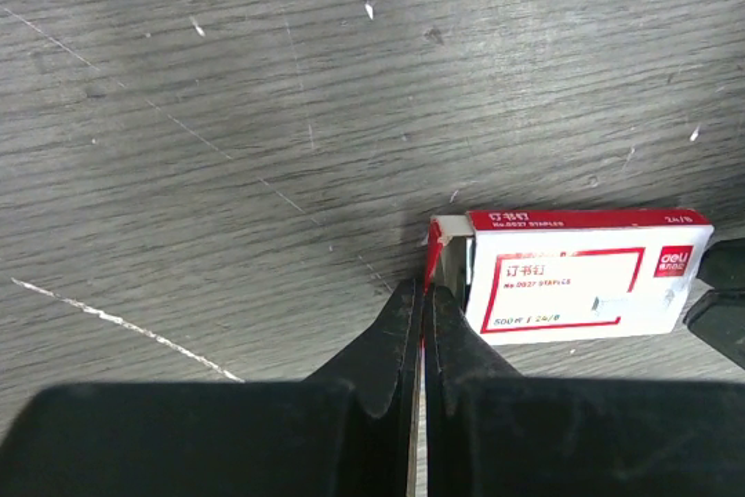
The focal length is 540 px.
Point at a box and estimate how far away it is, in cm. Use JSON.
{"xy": [533, 276], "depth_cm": 14.0}
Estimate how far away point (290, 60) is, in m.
0.115
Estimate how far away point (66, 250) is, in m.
0.123
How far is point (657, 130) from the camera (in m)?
0.145
